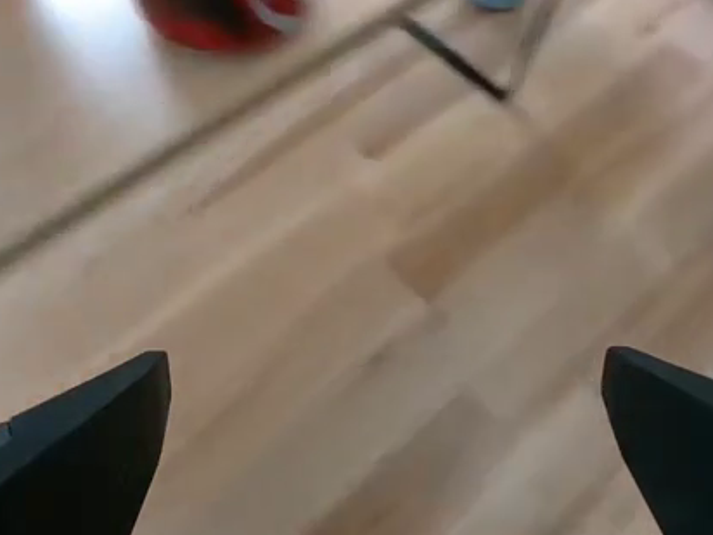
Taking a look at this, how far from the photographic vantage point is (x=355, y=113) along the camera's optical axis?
0.383 metres

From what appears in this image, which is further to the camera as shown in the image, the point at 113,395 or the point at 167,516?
the point at 167,516

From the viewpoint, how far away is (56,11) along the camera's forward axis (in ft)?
0.681

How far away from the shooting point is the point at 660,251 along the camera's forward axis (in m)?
0.348

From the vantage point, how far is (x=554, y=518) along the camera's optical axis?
27.9 centimetres

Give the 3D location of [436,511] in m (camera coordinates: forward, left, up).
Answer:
(0.277, -0.040, -0.122)

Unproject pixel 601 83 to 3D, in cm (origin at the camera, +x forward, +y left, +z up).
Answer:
(40.6, -17.3, 13.0)

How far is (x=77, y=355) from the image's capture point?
0.300 meters

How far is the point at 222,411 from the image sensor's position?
292 mm

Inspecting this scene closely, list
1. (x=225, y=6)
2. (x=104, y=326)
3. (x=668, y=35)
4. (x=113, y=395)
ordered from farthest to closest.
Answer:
(x=668, y=35) > (x=104, y=326) > (x=225, y=6) > (x=113, y=395)

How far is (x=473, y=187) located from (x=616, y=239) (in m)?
0.093

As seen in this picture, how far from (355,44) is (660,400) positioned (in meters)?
0.172

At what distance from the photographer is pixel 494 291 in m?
0.331

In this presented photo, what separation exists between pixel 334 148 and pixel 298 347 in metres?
0.138

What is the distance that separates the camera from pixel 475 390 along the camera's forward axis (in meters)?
0.304

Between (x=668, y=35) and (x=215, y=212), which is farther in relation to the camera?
(x=668, y=35)

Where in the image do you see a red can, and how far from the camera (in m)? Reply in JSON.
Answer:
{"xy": [217, 0], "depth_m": 0.177}

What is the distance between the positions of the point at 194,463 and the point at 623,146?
1.095ft
